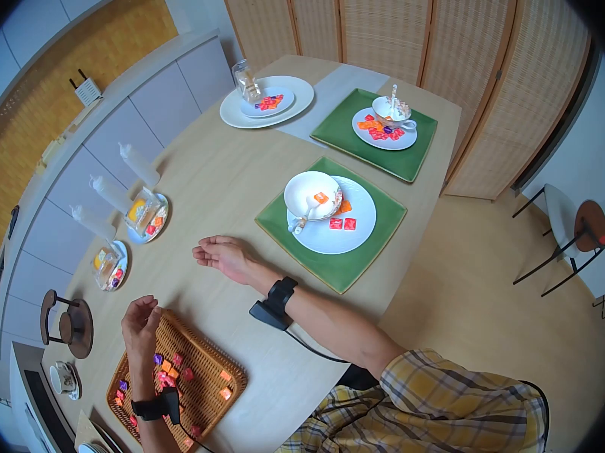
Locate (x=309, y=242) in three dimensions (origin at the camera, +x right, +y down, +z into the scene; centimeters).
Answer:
(1.3, 3.1, 43.5)

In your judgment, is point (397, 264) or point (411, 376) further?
point (397, 264)

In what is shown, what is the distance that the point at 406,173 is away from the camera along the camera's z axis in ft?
1.606

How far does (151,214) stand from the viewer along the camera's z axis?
0.515m

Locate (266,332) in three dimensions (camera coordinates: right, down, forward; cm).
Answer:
(-6.5, 19.5, 39.6)

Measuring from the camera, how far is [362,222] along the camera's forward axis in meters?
0.443

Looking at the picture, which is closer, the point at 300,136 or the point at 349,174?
the point at 349,174

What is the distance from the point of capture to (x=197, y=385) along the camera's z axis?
0.345 m

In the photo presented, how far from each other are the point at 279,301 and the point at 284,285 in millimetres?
29

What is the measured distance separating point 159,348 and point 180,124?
1809mm

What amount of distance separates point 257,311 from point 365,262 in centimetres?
21.0

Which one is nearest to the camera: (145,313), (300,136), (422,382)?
(422,382)

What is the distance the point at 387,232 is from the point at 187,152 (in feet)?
1.923

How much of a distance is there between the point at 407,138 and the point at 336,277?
0.408 metres

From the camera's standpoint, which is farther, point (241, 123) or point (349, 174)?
point (241, 123)

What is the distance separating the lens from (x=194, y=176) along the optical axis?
0.561 metres

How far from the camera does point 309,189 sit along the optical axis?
458 mm

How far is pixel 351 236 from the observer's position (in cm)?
43.4

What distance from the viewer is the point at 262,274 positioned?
0.383 metres

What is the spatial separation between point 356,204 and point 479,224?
3.893 ft

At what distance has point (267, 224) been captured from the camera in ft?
1.529

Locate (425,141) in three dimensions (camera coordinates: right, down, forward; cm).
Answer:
(32.9, -22.8, 53.3)

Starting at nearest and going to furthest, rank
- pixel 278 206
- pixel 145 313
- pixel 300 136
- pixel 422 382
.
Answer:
1. pixel 422 382
2. pixel 145 313
3. pixel 278 206
4. pixel 300 136
